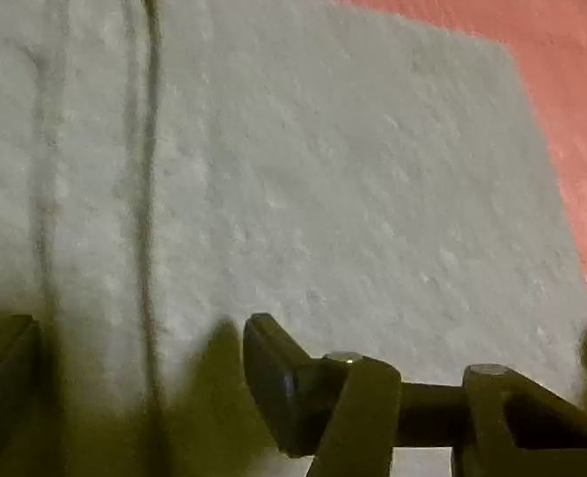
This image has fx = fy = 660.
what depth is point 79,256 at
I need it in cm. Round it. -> Approx. 15 cm
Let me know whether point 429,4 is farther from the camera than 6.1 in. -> Yes
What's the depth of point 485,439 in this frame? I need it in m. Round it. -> Approx. 0.08 m
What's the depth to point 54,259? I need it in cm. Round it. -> Approx. 15 cm
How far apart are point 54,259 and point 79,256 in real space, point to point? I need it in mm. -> Approx. 6 mm
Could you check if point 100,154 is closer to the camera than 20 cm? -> Yes
